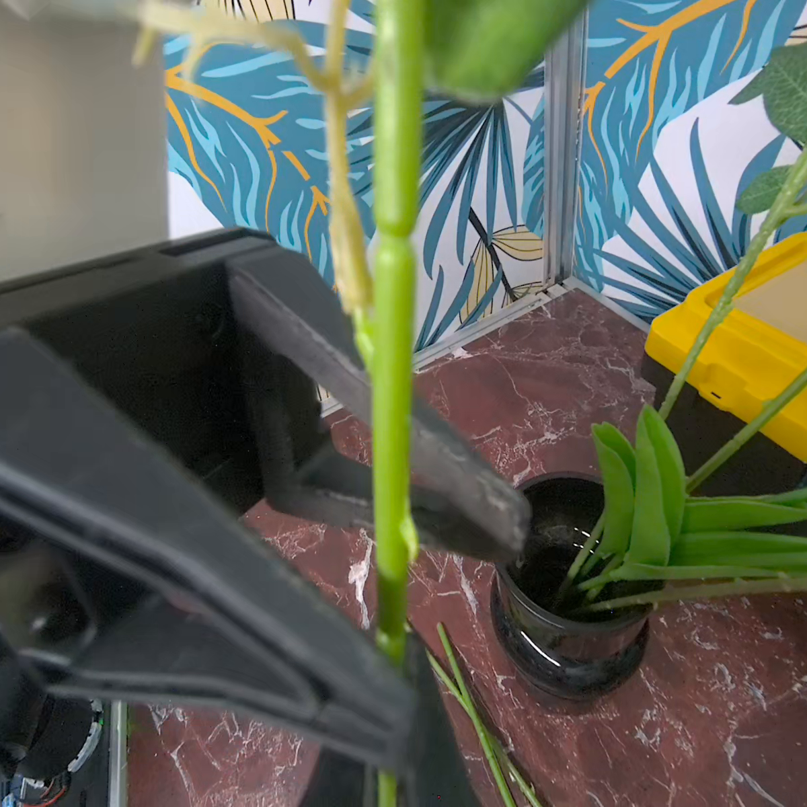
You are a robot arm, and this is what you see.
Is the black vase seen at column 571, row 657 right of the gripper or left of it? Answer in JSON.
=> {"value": "right"}
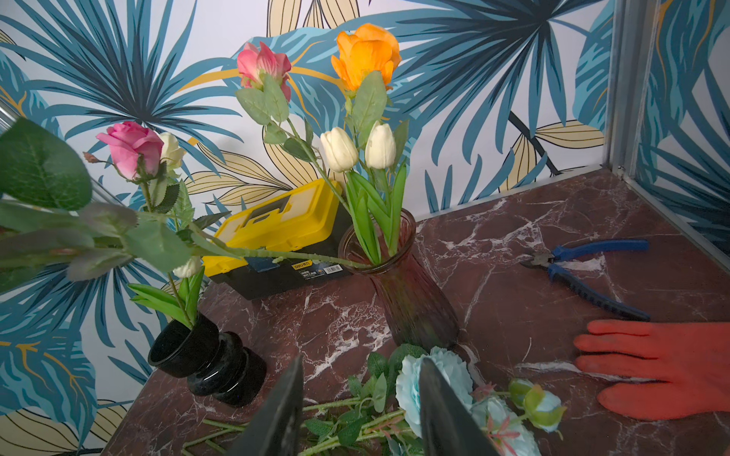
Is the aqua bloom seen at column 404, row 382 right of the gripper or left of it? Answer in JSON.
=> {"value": "right"}
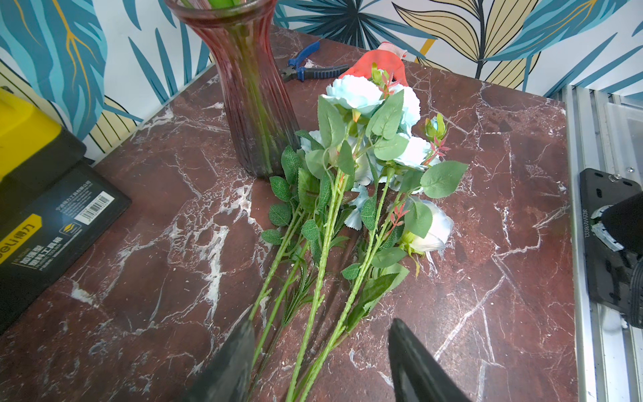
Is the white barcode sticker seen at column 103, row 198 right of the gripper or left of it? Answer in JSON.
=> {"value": "left"}
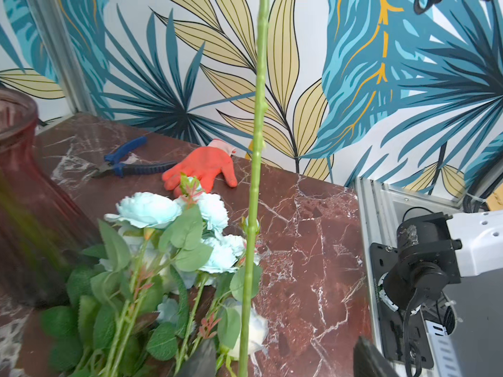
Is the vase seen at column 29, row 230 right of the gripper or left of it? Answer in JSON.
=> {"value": "left"}
